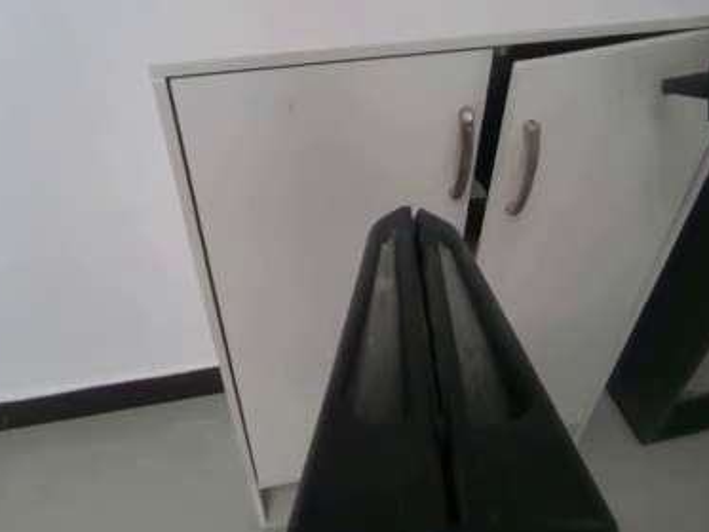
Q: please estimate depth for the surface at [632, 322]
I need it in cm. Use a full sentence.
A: The surface at [632, 322] has a depth from the camera of 85.5 cm.
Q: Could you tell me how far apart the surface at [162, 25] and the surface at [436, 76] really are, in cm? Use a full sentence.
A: The surface at [162, 25] and the surface at [436, 76] are 22.2 cm apart.
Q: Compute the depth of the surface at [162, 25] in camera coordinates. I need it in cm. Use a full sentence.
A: The camera sees the surface at [162, 25] at a depth of 48.9 cm.
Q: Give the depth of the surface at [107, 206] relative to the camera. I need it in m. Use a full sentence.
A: Measured from the camera, the surface at [107, 206] is 0.887 m away.
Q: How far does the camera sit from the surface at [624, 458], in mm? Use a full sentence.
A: From the lens, the surface at [624, 458] is about 1155 mm away.
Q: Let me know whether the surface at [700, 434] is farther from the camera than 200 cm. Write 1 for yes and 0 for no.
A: 0
